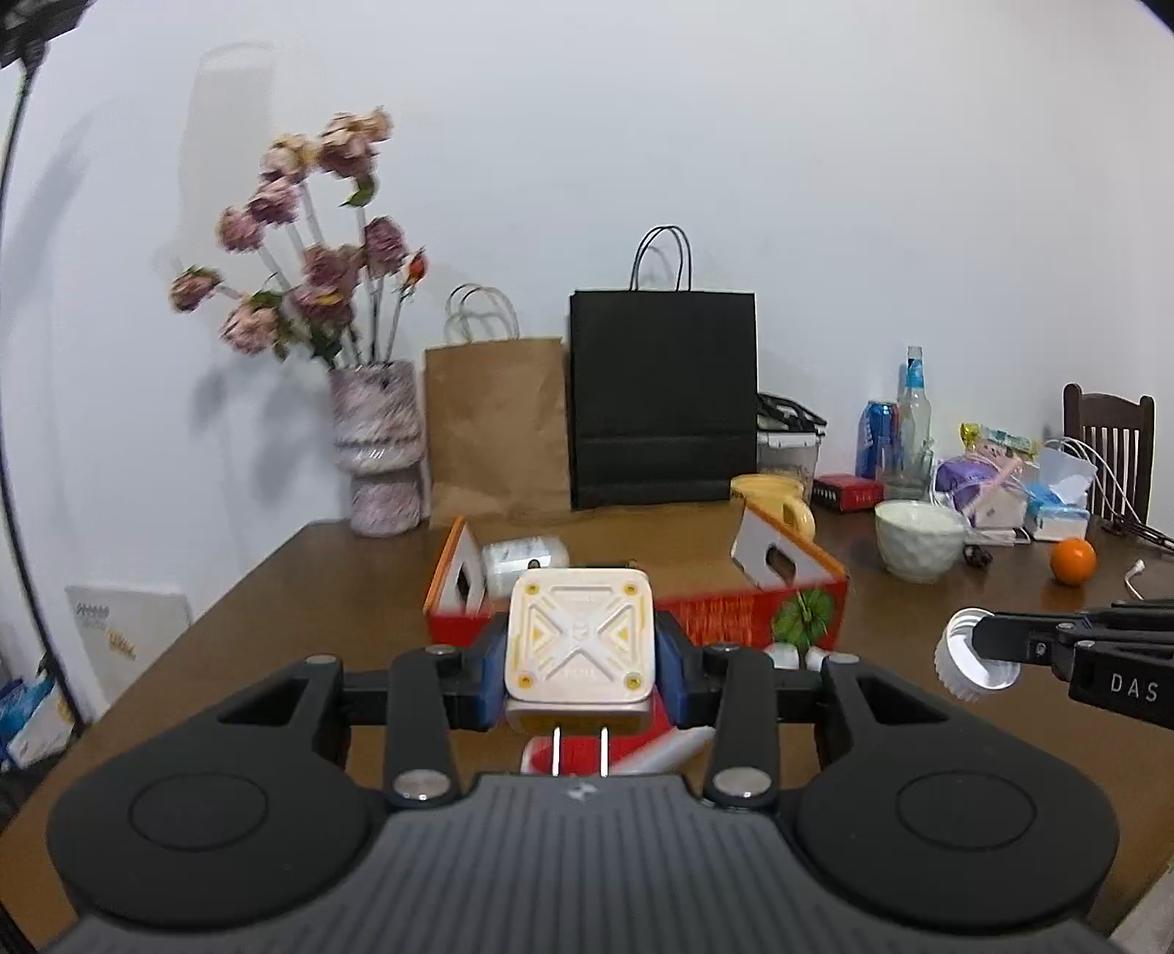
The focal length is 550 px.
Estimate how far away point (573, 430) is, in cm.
74.8
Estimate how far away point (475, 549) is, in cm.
58.7
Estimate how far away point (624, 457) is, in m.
0.743
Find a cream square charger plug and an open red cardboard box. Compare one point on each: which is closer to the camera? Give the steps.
Cream square charger plug: at (580, 639), depth ≈ 12.6 cm
Open red cardboard box: at (720, 617), depth ≈ 39.5 cm
Depths: 12.6 < 39.5
Closer: cream square charger plug
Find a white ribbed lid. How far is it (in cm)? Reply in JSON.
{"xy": [969, 661], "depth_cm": 17.5}
